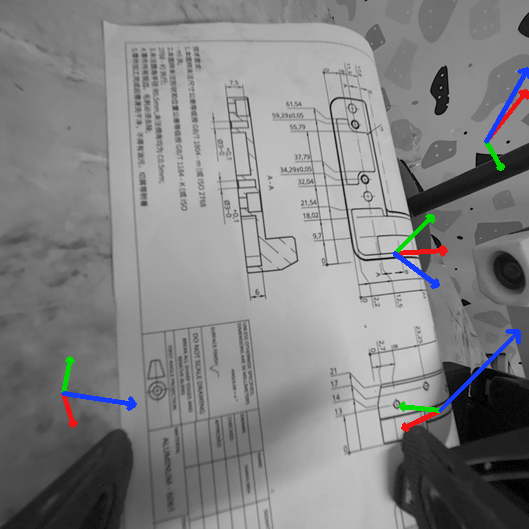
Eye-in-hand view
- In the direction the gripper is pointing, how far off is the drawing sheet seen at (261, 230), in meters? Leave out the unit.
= 0.053
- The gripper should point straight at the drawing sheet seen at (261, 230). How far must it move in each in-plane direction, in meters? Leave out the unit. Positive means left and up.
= (+0.000, +0.050)
